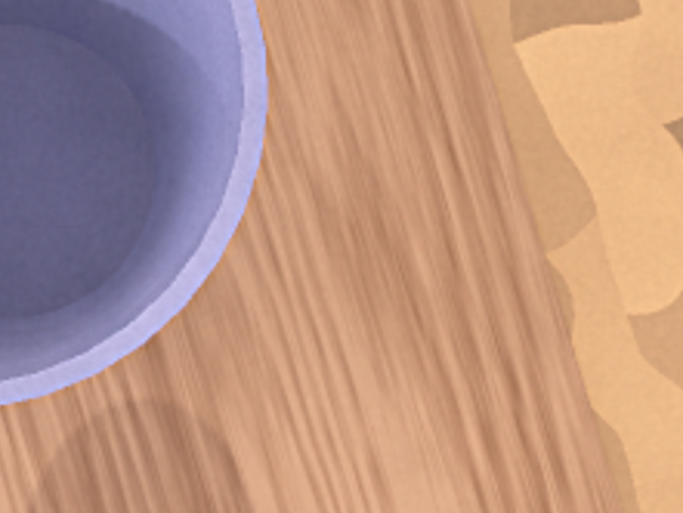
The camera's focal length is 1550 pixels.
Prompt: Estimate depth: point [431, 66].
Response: 27.8 centimetres

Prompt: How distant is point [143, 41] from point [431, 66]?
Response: 5.7 centimetres

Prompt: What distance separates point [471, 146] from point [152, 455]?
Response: 7.8 centimetres

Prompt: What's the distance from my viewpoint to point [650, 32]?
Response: 28.4 centimetres

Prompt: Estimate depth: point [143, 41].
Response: 24.6 centimetres

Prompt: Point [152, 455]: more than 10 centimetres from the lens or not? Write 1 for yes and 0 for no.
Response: 1

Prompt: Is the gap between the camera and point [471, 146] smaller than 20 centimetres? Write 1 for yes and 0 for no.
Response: 0

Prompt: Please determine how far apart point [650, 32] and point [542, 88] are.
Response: 2.2 centimetres

